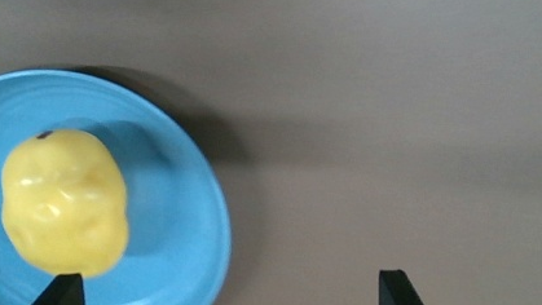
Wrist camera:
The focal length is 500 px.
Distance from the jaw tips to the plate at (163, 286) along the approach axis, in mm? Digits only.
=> 148
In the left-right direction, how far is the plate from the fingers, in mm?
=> 53 to the left
